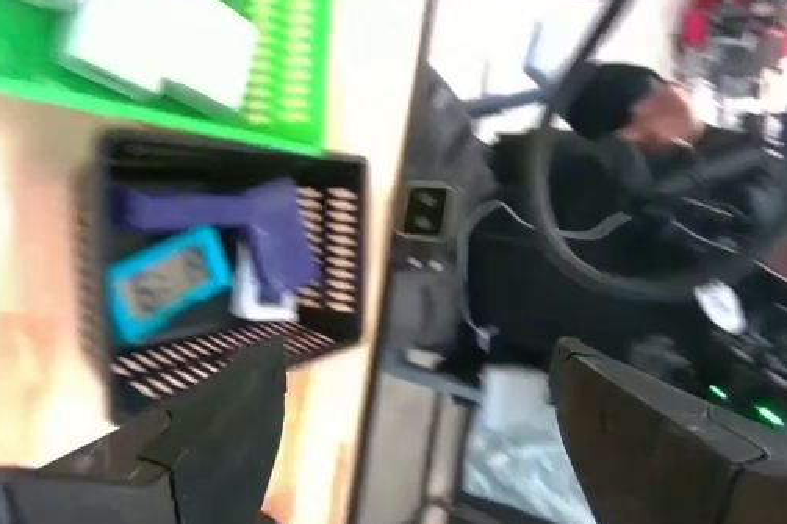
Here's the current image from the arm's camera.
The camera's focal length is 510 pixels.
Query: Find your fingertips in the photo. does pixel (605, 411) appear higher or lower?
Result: lower
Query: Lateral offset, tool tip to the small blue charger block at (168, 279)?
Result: 11 cm left
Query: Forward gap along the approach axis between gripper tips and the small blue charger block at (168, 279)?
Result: 13 cm
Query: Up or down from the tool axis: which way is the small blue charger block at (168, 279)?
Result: down
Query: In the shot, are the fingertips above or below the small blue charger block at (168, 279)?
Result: below
